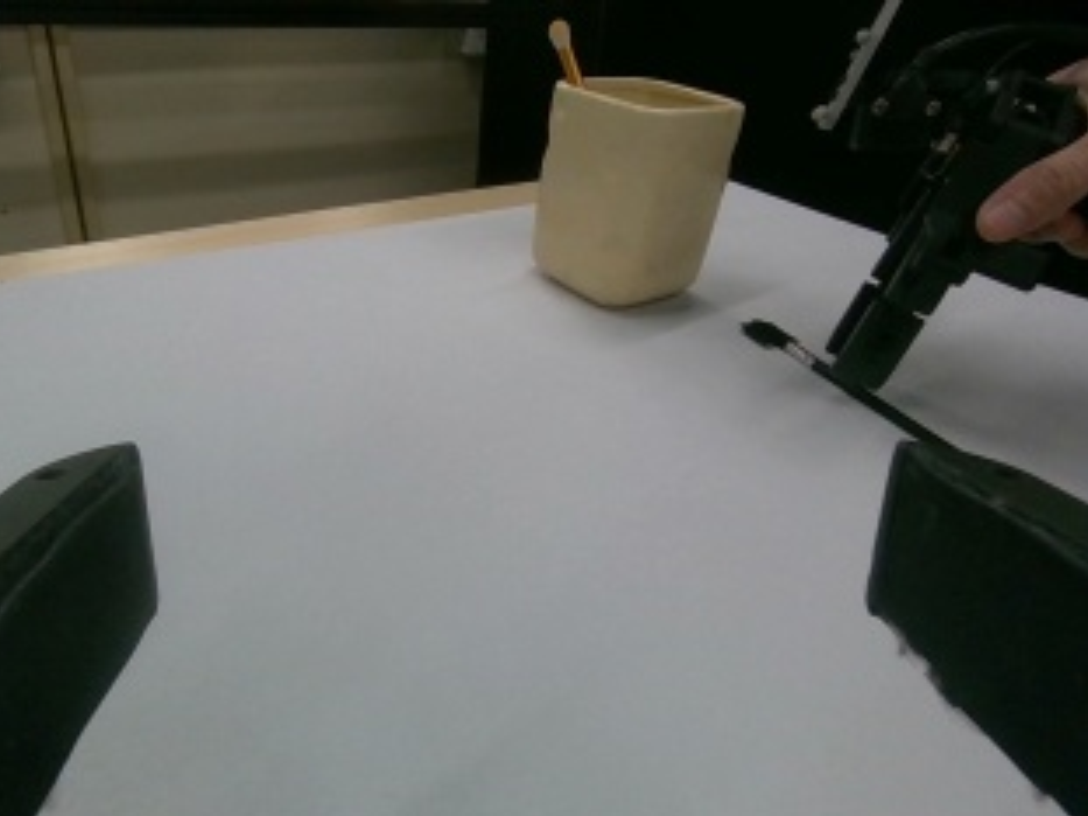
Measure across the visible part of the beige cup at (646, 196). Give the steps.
Physical span ≈ 9.7 cm
Edges: (545, 171), (715, 214)
Span in pixels = √((715 − 545)² + (214 − 171)²) = 175 px
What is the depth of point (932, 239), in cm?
31.3
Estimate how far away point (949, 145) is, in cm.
32.2
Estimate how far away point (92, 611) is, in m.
0.073
